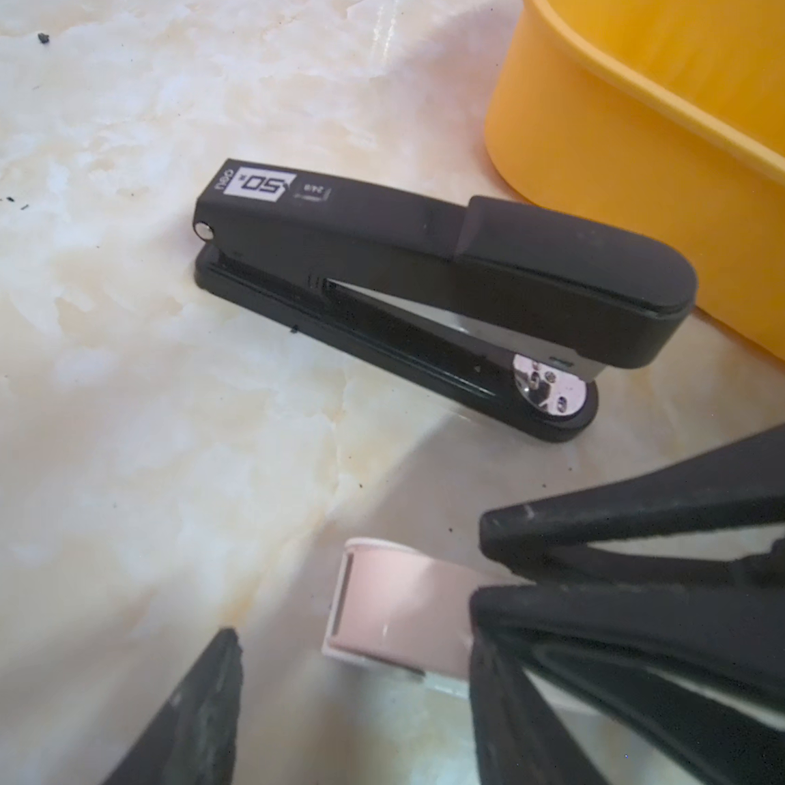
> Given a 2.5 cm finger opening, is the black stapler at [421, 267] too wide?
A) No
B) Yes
B
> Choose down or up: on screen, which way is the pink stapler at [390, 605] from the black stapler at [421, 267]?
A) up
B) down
B
